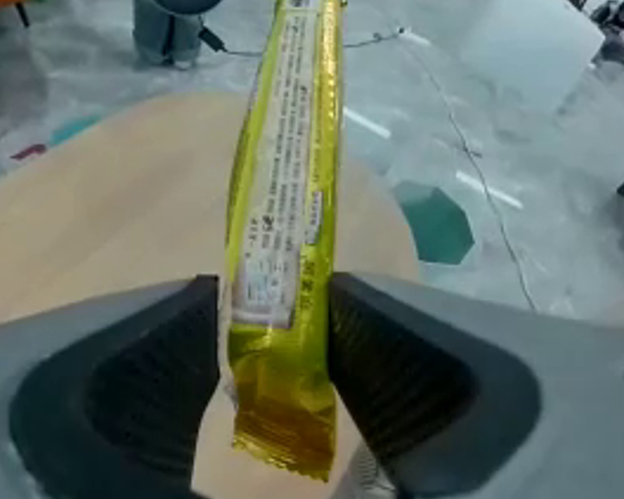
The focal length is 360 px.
Out of the point at (254, 294) and the point at (582, 119), closest to the camera is the point at (254, 294).
Seen from the camera, the point at (154, 105) lies further off than the point at (46, 261) by about 0.5 feet.
The distance between the lens and the point at (384, 178) is 4.1 feet.
From the viewpoint of this photo, the point at (575, 29) is 5.2 feet away.
The distance of the point at (384, 178) from the point at (254, 294) is about 3.9 feet.
